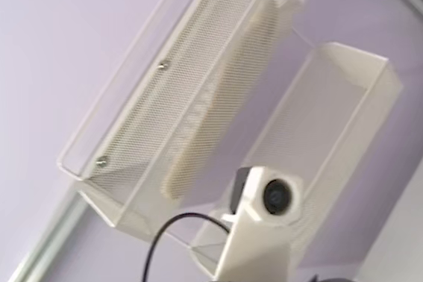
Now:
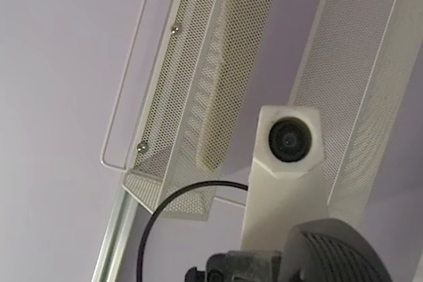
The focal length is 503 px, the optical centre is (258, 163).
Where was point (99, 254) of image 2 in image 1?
[26, 254]
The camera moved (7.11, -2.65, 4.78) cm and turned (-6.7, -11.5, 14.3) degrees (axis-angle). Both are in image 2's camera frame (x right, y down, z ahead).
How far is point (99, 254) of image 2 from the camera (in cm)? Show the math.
In image 1: (26, 254)
Lens distortion: small, but non-square pixels can throw off triangulation
Depth by eye ≈ 65.9 cm
